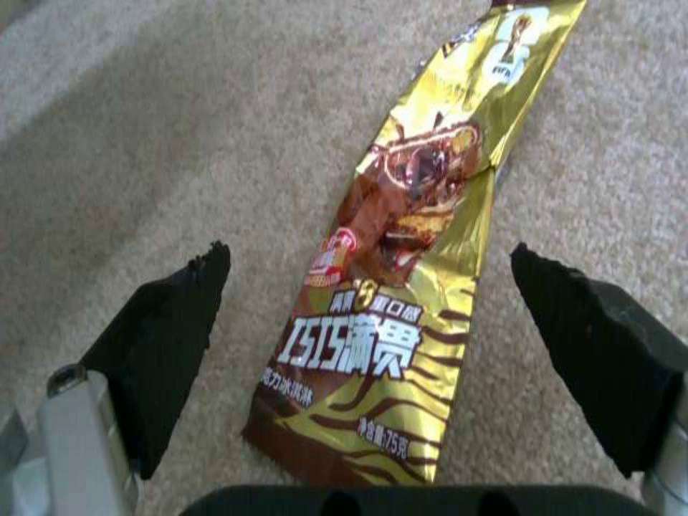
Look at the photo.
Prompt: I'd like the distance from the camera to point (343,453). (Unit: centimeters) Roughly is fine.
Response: Approx. 11 centimeters

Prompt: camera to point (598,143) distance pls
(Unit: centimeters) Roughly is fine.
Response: Approx. 18 centimeters

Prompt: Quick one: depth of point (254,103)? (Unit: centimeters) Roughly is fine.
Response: Approx. 22 centimeters

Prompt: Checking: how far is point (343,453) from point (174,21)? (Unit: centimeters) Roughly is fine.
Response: Approx. 30 centimeters

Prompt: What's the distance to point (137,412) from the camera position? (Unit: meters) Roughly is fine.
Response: Approx. 0.07 meters

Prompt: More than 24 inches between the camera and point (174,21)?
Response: No

